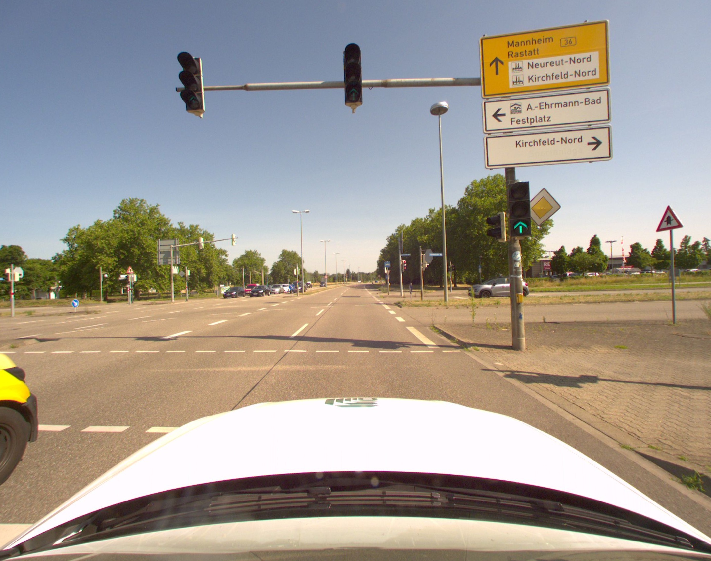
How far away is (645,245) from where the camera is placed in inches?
3192

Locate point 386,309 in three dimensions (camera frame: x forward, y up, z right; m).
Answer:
(17.34, -1.55, 1.63)

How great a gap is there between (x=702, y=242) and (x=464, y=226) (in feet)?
203

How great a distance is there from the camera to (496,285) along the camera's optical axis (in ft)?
76.2

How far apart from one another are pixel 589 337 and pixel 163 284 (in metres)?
54.9

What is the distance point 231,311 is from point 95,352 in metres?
10.6

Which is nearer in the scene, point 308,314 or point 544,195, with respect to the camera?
point 544,195

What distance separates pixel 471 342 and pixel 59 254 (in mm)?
74854

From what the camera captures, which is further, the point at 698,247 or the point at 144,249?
the point at 698,247

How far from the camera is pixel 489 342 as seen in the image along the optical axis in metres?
7.55

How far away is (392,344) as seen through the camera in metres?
7.95

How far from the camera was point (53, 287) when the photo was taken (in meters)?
65.1

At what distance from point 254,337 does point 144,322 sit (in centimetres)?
696

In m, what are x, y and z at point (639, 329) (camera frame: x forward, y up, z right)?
(8.98, -1.31, 7.73)

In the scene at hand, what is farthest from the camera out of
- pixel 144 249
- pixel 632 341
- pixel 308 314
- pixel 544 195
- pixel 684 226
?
pixel 144 249

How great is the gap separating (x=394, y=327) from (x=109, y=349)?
26.0 feet

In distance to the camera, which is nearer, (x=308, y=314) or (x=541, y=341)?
(x=541, y=341)

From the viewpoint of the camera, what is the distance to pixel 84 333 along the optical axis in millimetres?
10539

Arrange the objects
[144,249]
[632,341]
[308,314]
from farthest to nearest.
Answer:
[144,249], [308,314], [632,341]

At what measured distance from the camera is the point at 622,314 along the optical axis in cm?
1299

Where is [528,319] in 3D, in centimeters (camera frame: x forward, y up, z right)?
(1222, -144, 647)

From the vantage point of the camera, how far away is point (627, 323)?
1011cm

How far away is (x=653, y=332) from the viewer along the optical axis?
8.43 metres
